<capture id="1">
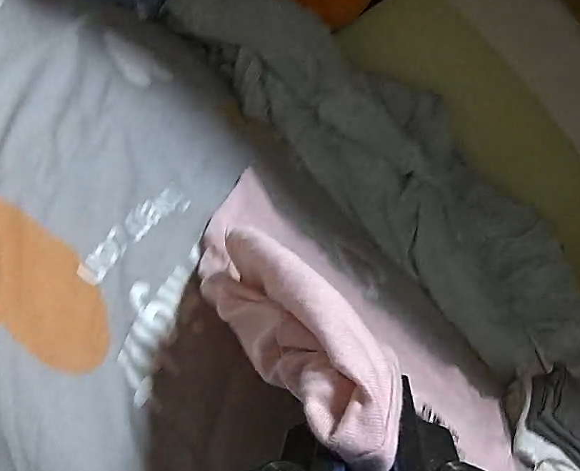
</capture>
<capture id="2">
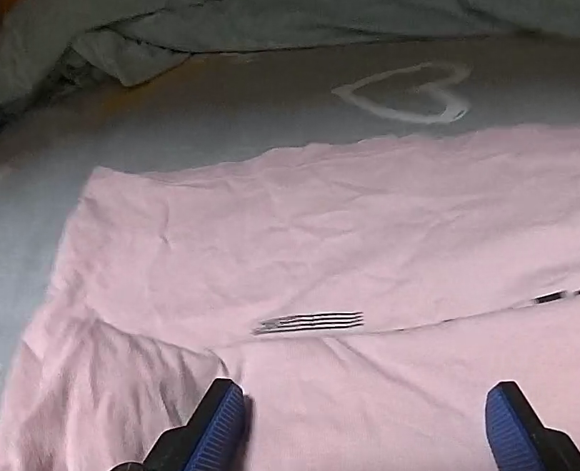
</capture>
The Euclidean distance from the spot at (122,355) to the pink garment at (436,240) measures 12 cm.
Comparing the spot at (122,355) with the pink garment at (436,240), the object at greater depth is the pink garment at (436,240).
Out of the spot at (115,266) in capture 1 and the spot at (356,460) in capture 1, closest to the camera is the spot at (356,460) in capture 1.
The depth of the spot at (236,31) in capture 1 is 72 cm.
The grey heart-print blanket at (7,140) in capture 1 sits 24 cm from the camera.
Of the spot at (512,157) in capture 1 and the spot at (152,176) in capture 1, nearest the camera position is the spot at (152,176) in capture 1.
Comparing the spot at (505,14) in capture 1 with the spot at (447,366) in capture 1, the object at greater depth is the spot at (505,14) in capture 1.
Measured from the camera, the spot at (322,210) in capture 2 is 19 cm away.
